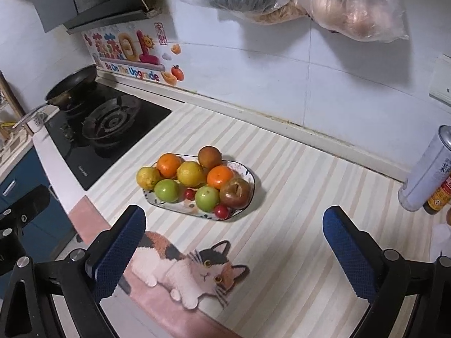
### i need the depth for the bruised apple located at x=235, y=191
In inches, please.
Roughly 16.9 in.

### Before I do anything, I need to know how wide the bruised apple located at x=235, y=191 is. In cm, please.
Maybe 6.2 cm.

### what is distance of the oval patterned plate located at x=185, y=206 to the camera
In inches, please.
Roughly 19.1 in from the viewpoint.

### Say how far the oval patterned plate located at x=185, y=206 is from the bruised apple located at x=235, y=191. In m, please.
It's about 0.135 m.

